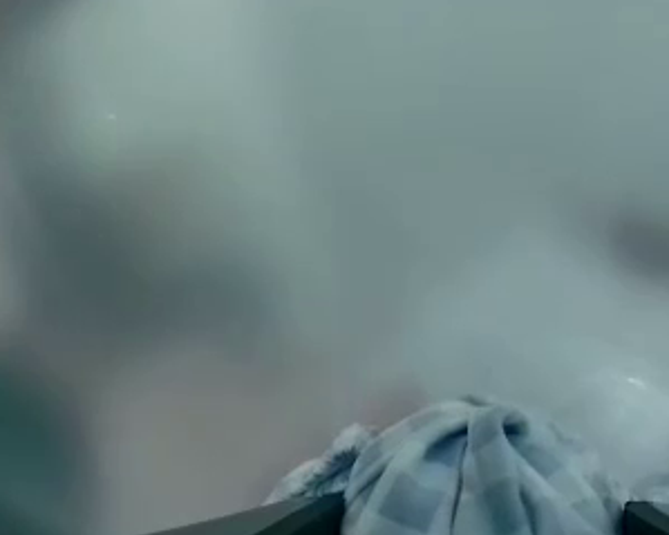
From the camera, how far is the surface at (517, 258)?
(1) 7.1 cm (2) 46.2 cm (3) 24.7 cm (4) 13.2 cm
3
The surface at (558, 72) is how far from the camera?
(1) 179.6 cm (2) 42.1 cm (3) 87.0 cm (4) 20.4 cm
4
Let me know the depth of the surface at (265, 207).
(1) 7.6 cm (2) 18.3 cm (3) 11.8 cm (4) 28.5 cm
4
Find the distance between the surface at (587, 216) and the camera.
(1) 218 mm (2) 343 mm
1
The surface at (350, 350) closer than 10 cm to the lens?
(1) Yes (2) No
2
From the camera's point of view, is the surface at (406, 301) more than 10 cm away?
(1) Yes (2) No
1
